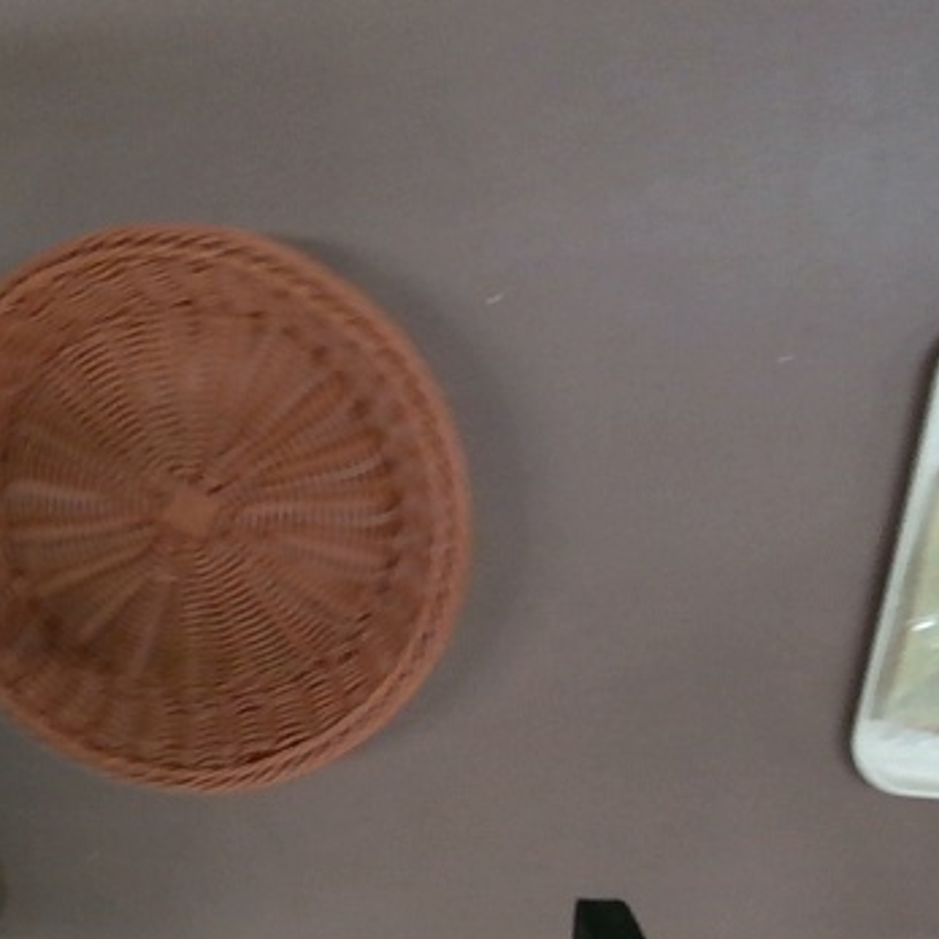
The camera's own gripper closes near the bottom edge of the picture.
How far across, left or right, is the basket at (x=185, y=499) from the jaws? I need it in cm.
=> left: 7.5
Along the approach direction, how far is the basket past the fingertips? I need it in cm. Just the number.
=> 41.7
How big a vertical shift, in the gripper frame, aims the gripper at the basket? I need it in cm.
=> up: 2.8
